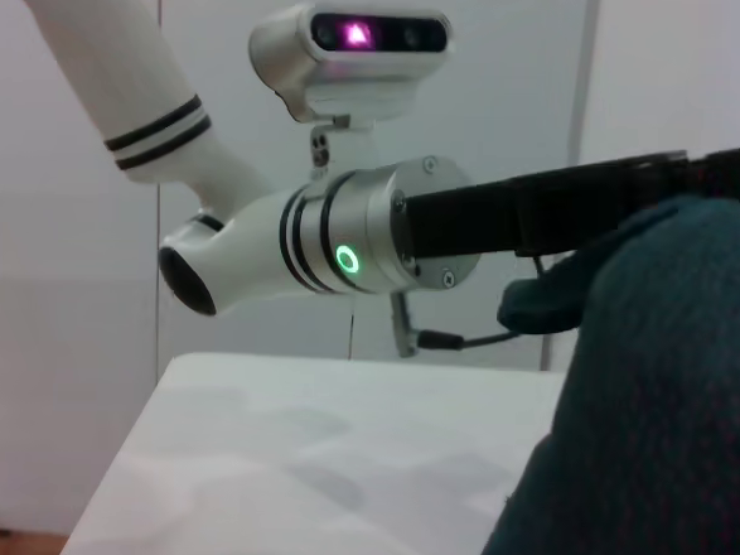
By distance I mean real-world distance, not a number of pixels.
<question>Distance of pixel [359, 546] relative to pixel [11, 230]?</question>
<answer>approximately 36.6in</answer>
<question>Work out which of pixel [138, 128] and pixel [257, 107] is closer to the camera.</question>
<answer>pixel [138, 128]</answer>
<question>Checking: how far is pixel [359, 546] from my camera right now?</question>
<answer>approximately 17.6in</answer>
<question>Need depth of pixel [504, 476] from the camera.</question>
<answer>approximately 21.5in</answer>
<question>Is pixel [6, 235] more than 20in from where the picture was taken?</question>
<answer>yep</answer>
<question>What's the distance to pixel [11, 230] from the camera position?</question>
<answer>approximately 46.2in</answer>
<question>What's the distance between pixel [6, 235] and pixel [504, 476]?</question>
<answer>approximately 36.4in</answer>
